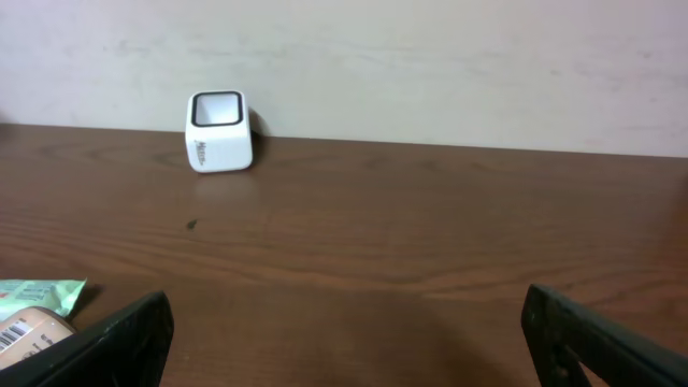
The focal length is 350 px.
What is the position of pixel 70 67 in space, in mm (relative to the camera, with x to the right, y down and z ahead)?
(-450, -208, 574)

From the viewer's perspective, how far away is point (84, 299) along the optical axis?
0.301 meters

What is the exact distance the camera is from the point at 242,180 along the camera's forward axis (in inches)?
18.87

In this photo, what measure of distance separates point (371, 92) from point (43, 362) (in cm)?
53.5

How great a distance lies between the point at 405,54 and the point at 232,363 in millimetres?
457

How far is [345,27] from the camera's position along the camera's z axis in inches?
19.88

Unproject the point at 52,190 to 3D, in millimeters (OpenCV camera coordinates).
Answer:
(-375, -2, 449)

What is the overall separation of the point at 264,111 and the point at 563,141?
494mm

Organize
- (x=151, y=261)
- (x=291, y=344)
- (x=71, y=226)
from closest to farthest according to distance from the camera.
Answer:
(x=291, y=344)
(x=151, y=261)
(x=71, y=226)

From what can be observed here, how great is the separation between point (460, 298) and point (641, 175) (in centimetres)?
41.8

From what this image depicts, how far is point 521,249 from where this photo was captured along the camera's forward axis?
0.369 m

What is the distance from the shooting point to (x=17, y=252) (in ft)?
1.146

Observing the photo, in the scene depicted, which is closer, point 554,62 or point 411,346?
point 411,346

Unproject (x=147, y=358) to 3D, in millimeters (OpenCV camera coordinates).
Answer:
(-47, 41, 85)

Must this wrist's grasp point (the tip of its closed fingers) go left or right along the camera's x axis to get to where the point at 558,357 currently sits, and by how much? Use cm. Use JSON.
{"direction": "right", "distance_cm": 5.2}

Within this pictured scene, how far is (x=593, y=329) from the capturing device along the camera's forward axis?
7.0cm

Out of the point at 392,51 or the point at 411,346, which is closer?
the point at 411,346

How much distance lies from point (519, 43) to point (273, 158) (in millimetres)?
395

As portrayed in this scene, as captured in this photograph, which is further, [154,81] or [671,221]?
[154,81]

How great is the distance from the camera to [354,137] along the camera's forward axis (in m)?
0.594

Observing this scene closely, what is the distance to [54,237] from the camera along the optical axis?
1.214 feet

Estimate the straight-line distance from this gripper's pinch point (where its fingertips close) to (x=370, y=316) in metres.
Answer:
0.211

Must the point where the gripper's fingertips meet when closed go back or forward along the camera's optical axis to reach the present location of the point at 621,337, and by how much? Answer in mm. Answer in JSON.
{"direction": "back", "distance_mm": 30}

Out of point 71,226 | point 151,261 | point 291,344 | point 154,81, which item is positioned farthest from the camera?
point 154,81

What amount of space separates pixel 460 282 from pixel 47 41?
2.322 ft

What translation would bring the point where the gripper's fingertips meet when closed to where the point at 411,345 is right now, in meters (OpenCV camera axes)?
(0.055, 0.084, 0.175)

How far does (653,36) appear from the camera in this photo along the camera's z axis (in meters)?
0.476
